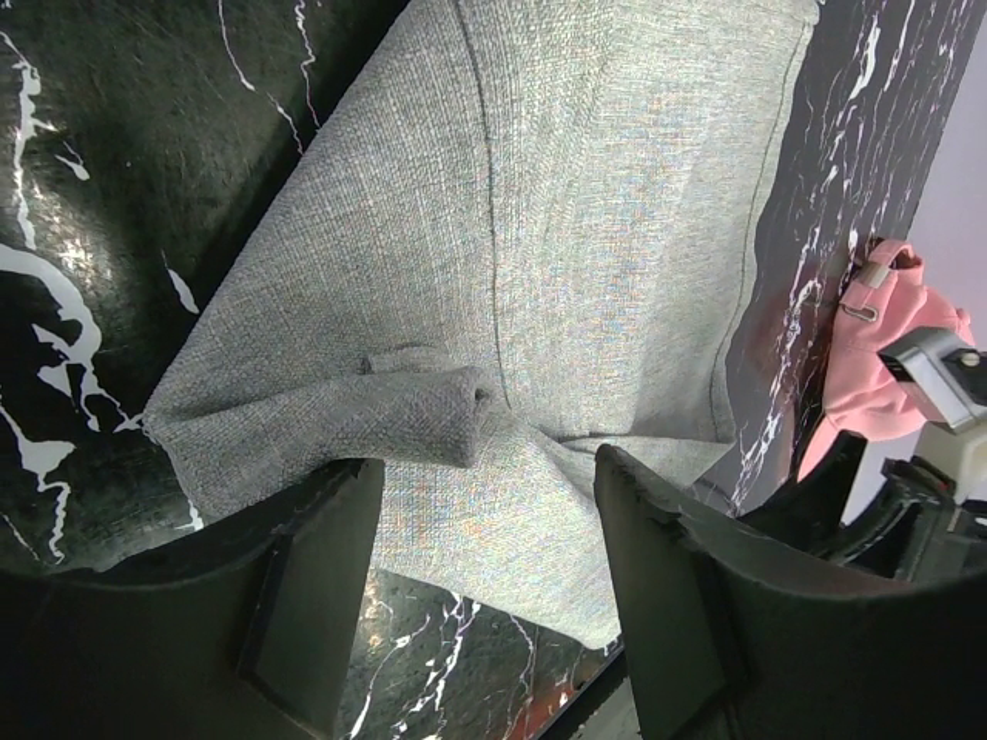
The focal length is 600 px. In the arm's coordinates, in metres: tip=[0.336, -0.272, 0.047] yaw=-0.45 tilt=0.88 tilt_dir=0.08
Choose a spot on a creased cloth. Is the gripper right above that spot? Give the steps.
Creased cloth: pixel (491, 284)
Going straight down, the gripper lands at: (397, 402)
Error right in the image ≈ 0.030 m
Error up in the image ≈ 0.030 m
Image right, in the arm's axes = (cos(yaw), sin(yaw)) = (cos(-0.45), sin(-0.45)) = (0.900, -0.435)
Image up, in the arm's axes = (-sin(yaw), cos(yaw)) = (0.435, 0.900)
Move = error right × image right + error up × image up = 0.030 × (0.900, -0.435) + 0.030 × (0.435, 0.900) = (0.040, 0.014) m
Target = tip + move = (0.336, -0.272) + (0.040, 0.014) = (0.376, -0.258) m
Distance to move = √(0.040² + 0.014²) = 0.042 m
Lined up (within 0.02 m)? 0.042 ≥ 0.02, so no
